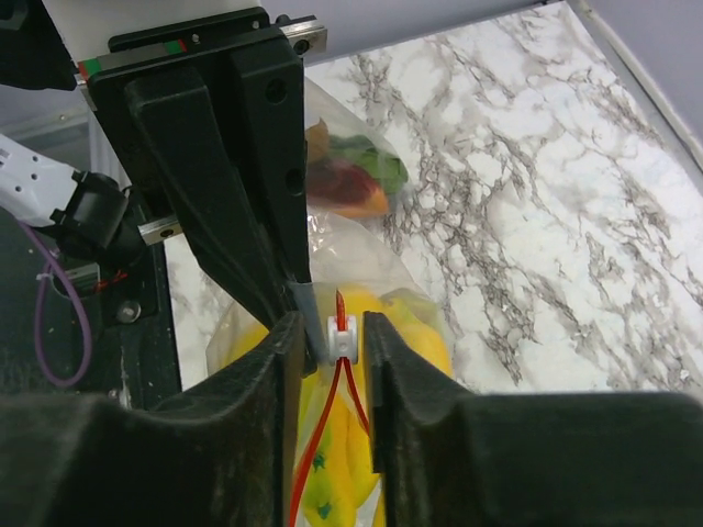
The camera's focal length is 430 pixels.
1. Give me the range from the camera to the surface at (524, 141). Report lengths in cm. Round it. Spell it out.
Sixty-one centimetres
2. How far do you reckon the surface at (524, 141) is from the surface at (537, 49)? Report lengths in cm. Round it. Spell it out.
Eighteen centimetres
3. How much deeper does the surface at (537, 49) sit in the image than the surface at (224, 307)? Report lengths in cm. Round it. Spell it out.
Thirteen centimetres
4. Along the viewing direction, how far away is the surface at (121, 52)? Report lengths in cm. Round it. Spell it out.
Twelve centimetres
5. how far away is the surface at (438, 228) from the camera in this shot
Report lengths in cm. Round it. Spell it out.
Fifty-seven centimetres
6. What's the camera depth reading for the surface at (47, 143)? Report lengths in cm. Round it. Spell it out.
Sixty-seven centimetres
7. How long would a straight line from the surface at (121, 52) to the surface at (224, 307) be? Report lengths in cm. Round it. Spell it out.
Forty-five centimetres
